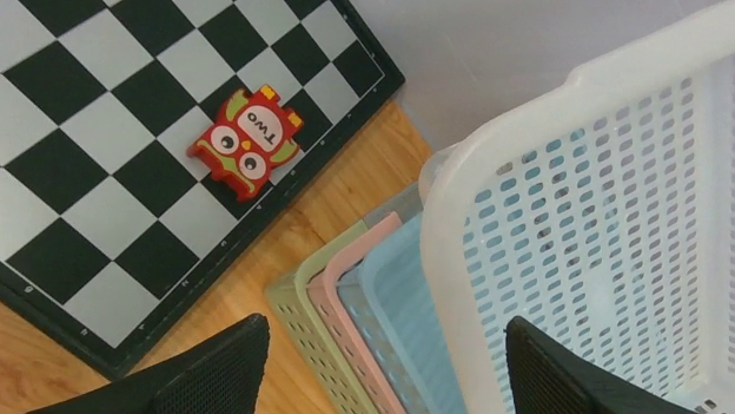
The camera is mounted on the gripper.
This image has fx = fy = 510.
In the gripper's forward direction, the gap from the tips to the light blue container seen at column 383, row 291 measures 7.0 centimetres.
